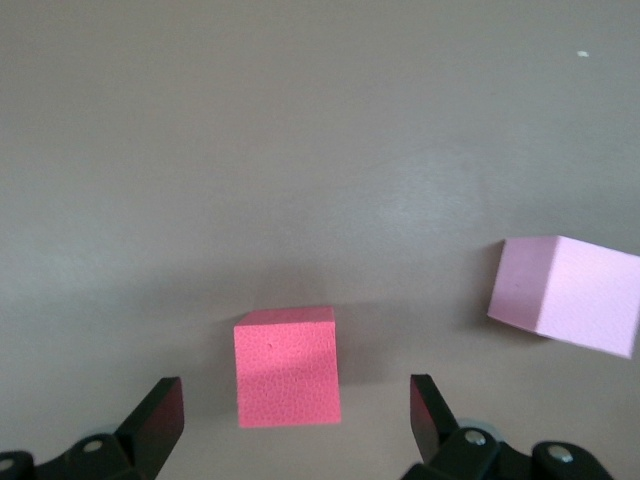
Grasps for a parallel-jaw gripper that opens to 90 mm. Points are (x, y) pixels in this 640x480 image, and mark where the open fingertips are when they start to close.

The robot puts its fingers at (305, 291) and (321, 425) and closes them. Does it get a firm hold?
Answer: Yes

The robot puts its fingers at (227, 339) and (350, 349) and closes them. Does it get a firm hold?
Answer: Yes

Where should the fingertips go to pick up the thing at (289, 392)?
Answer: [[228, 362], [350, 358]]

